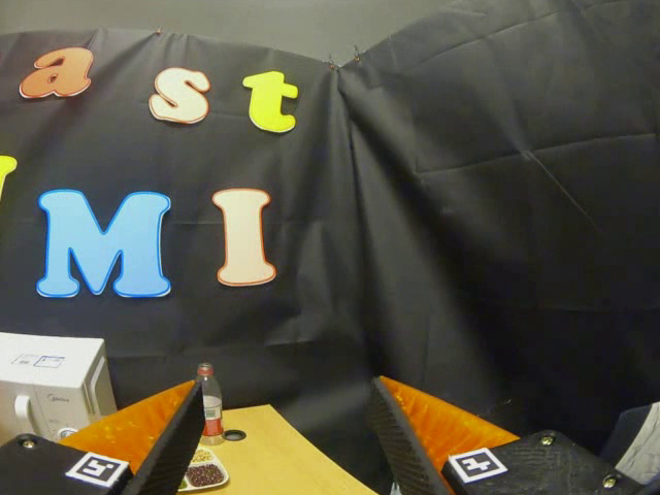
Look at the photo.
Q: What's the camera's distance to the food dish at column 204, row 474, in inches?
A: It's 16.2 inches away.
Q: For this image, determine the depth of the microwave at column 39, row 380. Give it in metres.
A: The microwave at column 39, row 380 sits about 0.291 metres away.
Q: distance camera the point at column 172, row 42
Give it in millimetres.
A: Approximately 816 millimetres.
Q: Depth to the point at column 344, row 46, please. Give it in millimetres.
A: 1198 millimetres, roughly.
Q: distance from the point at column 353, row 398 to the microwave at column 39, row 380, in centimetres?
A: roughly 83.9 centimetres
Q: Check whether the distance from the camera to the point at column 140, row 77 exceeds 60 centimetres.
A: Yes.
